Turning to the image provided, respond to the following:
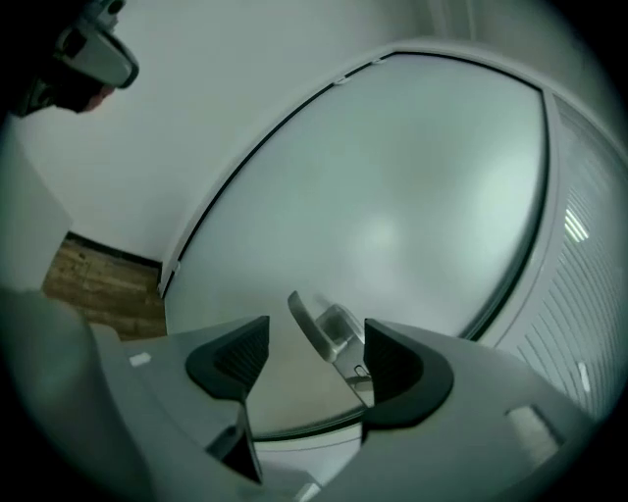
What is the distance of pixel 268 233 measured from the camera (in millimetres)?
364

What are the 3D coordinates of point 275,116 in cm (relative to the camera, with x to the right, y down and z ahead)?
(-19.3, -62.9, 55.3)

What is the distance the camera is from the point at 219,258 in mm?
441

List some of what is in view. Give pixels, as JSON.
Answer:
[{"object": "handle", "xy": [316, 326]}]

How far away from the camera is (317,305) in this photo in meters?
0.26

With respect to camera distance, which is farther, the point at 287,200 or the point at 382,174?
the point at 287,200

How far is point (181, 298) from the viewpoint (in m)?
0.53

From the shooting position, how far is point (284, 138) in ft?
1.61

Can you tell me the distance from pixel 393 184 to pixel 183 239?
2.970 ft

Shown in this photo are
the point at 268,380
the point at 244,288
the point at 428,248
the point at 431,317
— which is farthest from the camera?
the point at 244,288

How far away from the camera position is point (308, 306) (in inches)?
10.28

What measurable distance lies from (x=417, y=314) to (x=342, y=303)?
11.7 centimetres

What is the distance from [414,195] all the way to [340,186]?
150 mm

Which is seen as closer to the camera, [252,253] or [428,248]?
[428,248]

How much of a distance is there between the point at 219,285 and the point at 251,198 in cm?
29.7

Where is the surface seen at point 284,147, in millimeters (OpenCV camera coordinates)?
(-114, -362, 466)

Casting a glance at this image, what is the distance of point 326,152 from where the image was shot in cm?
36.0

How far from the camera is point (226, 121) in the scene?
0.51 meters
